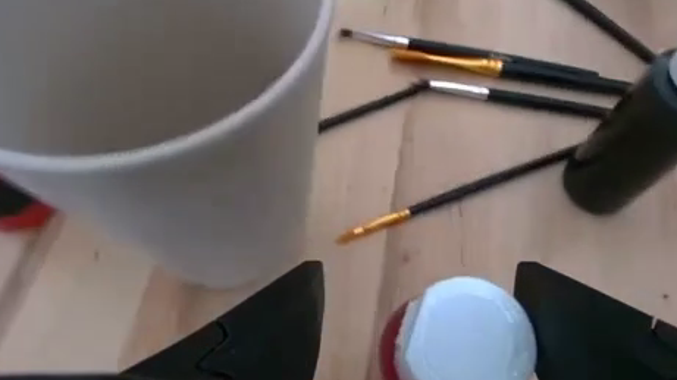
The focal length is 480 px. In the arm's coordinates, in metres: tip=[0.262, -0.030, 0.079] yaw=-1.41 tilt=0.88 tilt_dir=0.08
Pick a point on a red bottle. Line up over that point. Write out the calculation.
Red bottle: pixel (457, 354)
Spot straight below the gripper: (423, 286)
Gap right in the image: about 0.004 m
Gap up in the image: about -0.017 m
Image right, in the arm's axes = (cos(yaw), sin(yaw)) = (cos(-1.41), sin(-1.41)) = (0.160, -0.987)
Image up, in the arm's axes = (-sin(yaw), cos(yaw)) = (0.987, 0.160)
Move = gap right * image right + gap up * image up = 0.004 * (0.160, -0.987) + (-0.017) * (0.987, 0.160) = (-0.016, -0.007) m
Goal = tip + move = (0.262, -0.030) + (-0.016, -0.007) = (0.246, -0.037) m
Length of the move = sqrt((-0.016)^2 + (-0.007)^2) = 0.017 m
Lined up before the move (within 0.02 m)? 0.017 < 0.02, so yes
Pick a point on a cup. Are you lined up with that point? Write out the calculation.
Cup: pixel (112, 99)
Spot straight below the gripper: (423, 286)
Gap right in the image: about -0.093 m
Gap up in the image: about 0.064 m
Image right, in the arm's axes = (cos(yaw), sin(yaw)) = (cos(-1.41), sin(-1.41)) = (0.160, -0.987)
Image up, in the arm's axes = (-sin(yaw), cos(yaw)) = (0.987, 0.160)
Move = gap right * image right + gap up * image up = -0.093 * (0.160, -0.987) + 0.064 * (0.987, 0.160) = (0.048, 0.102) m
Goal = tip + move = (0.262, -0.030) + (0.048, 0.102) = (0.310, 0.072) m
Length of the move = sqrt(0.048^2 + 0.102^2) = 0.113 m
Lined up (within 0.02 m)? 0.113 >= 0.02, so no
